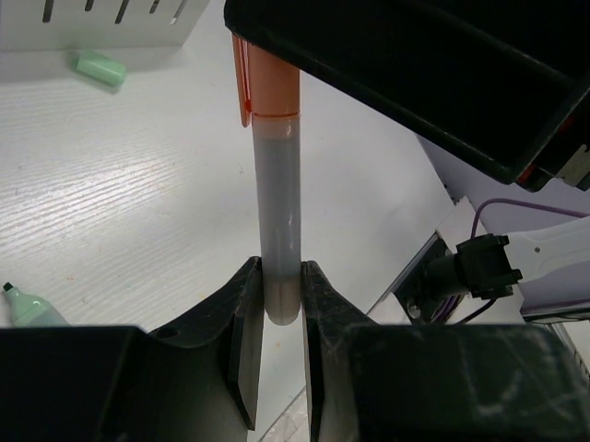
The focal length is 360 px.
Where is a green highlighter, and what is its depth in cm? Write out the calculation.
Position in the image: (93, 63)
Edge pixels: (97, 79), (107, 57)
Apparent size = √((107 − 97)² + (79 − 57)²) = 24 px
Real size ≈ 2.3 cm
Depth = focal length × real size / apparent size = 360 × 2.3 / 24 = 34.5 cm
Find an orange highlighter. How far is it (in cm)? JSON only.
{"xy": [267, 80], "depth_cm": 9.1}
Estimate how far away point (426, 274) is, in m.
0.574
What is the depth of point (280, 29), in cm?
8.0
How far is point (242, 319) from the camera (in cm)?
8.4
